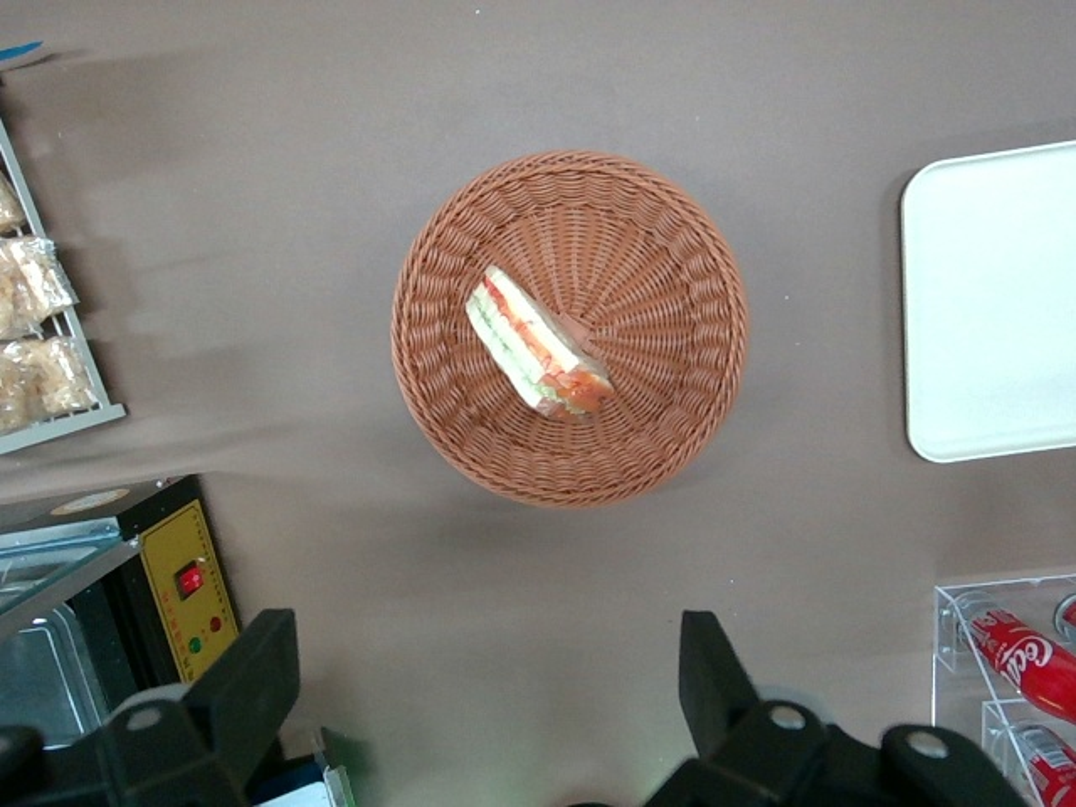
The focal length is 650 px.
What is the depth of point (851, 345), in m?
0.583
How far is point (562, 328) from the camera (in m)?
0.569
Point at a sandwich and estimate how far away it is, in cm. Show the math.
Position in the image: (537, 343)
Edges: (506, 374), (556, 325)
Span in the image = √((556 - 506)² + (374 - 325)²) = 70 px
Real span ≈ 5.3 cm
Distance = focal length × real span / span in the image = 650 × 5.3 / 70 = 49.2 cm
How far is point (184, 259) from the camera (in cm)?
58.6
